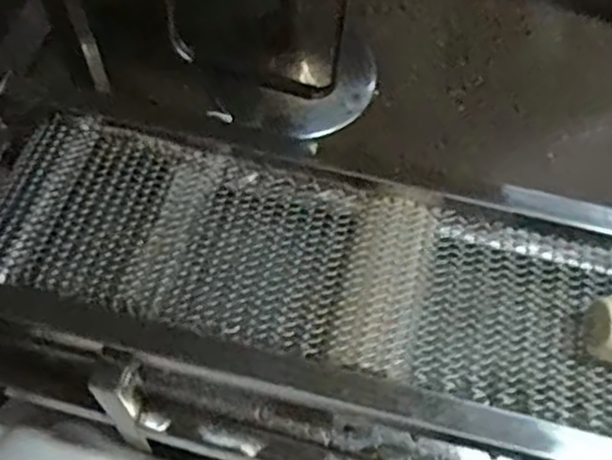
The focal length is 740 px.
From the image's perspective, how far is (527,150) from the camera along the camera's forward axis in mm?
1960

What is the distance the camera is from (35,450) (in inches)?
26.54

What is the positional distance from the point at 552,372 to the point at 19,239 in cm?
41.9

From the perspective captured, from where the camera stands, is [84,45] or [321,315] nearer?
[321,315]

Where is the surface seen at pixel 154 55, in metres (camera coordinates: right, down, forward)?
(-0.274, -0.318, 1.336)

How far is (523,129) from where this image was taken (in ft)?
6.387

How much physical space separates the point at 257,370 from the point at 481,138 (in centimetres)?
151.2

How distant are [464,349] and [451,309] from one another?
0.032 metres

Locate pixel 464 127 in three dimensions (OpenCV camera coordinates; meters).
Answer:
(0.412, -0.267, 1.909)

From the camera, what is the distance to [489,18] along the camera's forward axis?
1825 millimetres

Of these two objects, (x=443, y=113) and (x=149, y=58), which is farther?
(x=443, y=113)

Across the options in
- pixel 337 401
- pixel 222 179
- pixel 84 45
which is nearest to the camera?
pixel 337 401

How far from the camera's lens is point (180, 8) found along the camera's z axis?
1.317 meters

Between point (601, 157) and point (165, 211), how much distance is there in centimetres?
164.6

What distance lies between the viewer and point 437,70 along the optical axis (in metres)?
1.832

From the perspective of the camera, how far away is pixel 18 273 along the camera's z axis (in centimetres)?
58.1

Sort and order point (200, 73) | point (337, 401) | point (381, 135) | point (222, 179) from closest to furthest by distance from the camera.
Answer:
point (337, 401), point (222, 179), point (200, 73), point (381, 135)

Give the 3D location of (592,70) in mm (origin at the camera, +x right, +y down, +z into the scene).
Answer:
(738, -412, 1876)

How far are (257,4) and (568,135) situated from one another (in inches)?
39.33

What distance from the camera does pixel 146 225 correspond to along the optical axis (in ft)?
1.965

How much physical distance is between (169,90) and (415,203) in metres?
1.014

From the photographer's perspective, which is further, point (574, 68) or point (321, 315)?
point (574, 68)

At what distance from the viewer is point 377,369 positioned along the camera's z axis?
0.540 m
